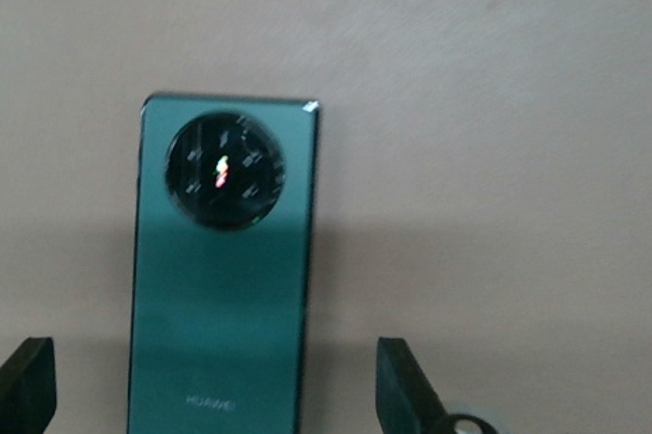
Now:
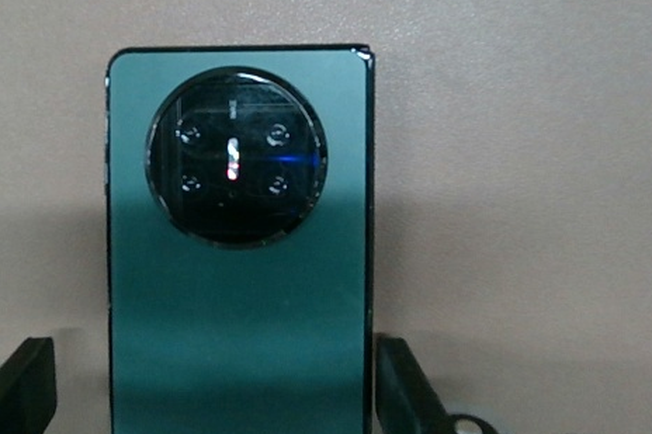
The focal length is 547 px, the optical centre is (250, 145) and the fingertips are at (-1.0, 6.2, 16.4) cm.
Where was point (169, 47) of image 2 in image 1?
[185, 92]
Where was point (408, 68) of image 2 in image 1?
[345, 117]
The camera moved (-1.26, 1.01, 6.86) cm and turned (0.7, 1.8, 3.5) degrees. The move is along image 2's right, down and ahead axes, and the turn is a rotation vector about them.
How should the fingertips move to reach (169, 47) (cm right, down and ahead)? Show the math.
In image 1: (185, 92)
Lens distortion: small
With the camera's turn undone = (185, 92) rotated by (-0.7, -1.8, -3.5) degrees = (165, 103)
Disparity in y = 103 − 47 = 56 px
Pixels from centre = 103 − 145 = -42 px
Depth = (focal length × move down − pixels from centre × move ahead) / disparity = (547 × 1.01 − (-42) × 6.86) / 56 = (552.47 − (-288.12)) / 56 = 840.59 / 56 = 15.0 cm
Right of the camera = (x − centre x) × depth / focal length = (169 − 250) × 15.0 / 547 = -2.2 cm
Down from the camera = (y − centre y) × depth / focal length = (47 − 145) × 15.0 / 547 = -2.7 cm
Offset = (right, down, depth) − fingertips = (-2.2, -2.7, 15.0) − (-1.0, 6.2, 16.4) = (-1.2, -8.9, -1.4) cm
Would the fingertips close on that exact spot? no
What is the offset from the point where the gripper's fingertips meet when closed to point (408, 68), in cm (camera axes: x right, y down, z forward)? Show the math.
In image 1: (345, 117)
Lens distortion: small
With the camera's turn undone = (345, 117) rotated by (-0.7, -1.8, -3.5) degrees = (326, 119)
Disparity in x = 326 − 408 = -82 px
Pixels from centre = 326 − 250 = 76 px
Depth = (focal length × move right − pixels from centre × move ahead) / disparity = (547 × (-1.26) − 76 × 6.86) / (-82) = (-689.22 − 521.36) / (-82) = -1210.58 / (-82) = 14.8 cm
Right of the camera = (x − centre x) × depth / focal length = (408 − 250) × 14.8 / 547 = 4.3 cm
Down from the camera = (y − centre y) × depth / focal length = (68 − 145) × 14.8 / 547 = -2.1 cm
Offset = (right, down, depth) − fingertips = (4.3, -2.1, 14.8) − (-1.0, 6.2, 16.4) = (5.3, -8.3, -1.6) cm
Would the fingertips close on that exact spot? no
